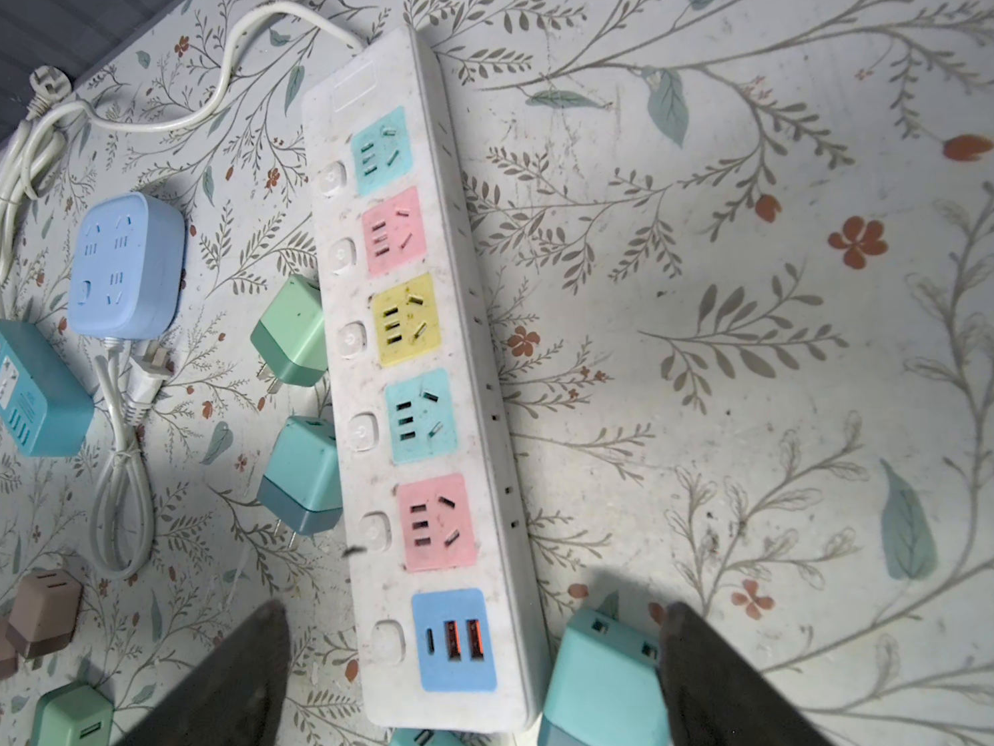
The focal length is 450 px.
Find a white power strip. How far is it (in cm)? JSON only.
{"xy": [455, 662], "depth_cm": 17.5}
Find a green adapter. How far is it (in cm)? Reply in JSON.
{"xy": [287, 337], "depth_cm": 24.2}
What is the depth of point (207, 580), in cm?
28.6
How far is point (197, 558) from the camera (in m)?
0.293
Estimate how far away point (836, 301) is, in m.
0.160
